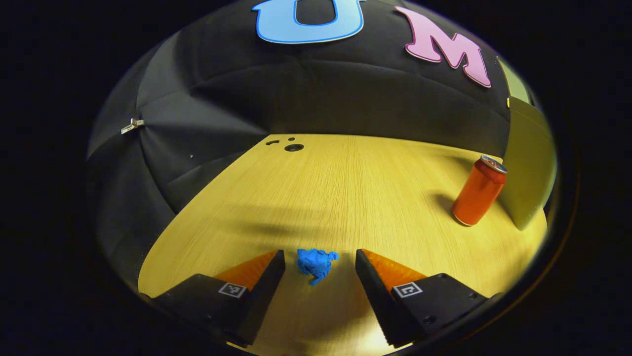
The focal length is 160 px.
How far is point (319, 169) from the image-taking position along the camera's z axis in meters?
0.33

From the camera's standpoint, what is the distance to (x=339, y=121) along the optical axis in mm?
447

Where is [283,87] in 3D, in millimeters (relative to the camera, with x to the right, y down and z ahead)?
(-93, -307, 368)

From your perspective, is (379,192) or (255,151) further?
(255,151)

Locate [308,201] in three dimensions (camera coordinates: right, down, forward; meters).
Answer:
(-0.012, 0.033, 0.243)

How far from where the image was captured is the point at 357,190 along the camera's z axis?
263mm

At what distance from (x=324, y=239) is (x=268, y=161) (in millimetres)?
268

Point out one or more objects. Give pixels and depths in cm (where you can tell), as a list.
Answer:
- crumpled paper [316,264]: 13.6 cm
- orange pop can [478,198]
- wooden desktop [345,188]: 27.1 cm
- green bin [531,163]

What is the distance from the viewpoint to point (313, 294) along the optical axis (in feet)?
0.39

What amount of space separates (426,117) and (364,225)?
44.2 centimetres

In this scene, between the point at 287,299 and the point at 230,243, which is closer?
the point at 287,299

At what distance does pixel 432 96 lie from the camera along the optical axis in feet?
0.99

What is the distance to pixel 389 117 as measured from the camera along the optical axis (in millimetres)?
402

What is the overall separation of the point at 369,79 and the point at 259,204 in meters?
0.43

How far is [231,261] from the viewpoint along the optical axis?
0.483 ft

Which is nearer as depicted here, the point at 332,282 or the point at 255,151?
the point at 332,282

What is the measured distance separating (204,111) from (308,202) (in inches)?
20.13

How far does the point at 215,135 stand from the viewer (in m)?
0.46
